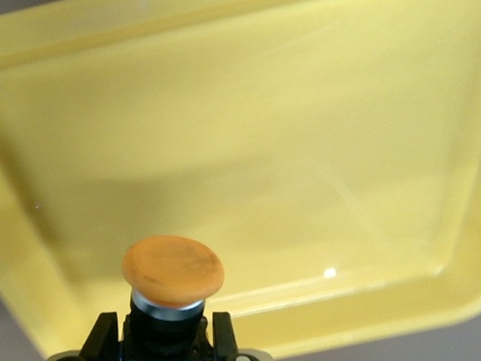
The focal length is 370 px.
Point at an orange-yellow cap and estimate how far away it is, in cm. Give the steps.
Position in the image: (172, 270)
Edges: (122, 271), (223, 271)
Apparent size = 223 - 122 = 101 px
True size ~ 3.7 cm
Distance from the camera = focal length * true size / apparent size = 370 * 3.7 / 101 = 13.6 cm
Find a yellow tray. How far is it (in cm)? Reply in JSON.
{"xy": [287, 117], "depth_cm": 20.3}
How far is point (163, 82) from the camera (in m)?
0.187
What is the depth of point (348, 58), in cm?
18.8
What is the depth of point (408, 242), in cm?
26.8
